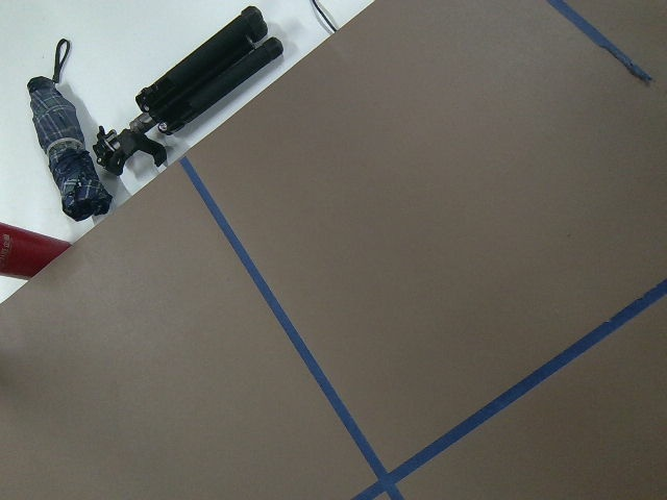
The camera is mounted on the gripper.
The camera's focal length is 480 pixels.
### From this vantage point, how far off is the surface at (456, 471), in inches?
16.4

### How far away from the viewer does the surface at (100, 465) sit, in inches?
19.8

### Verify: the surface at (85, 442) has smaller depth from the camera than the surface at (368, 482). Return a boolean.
False

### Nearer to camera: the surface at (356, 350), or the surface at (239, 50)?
surface at (356, 350)

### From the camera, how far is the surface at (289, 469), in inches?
17.9

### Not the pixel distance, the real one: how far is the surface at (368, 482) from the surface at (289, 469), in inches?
3.0

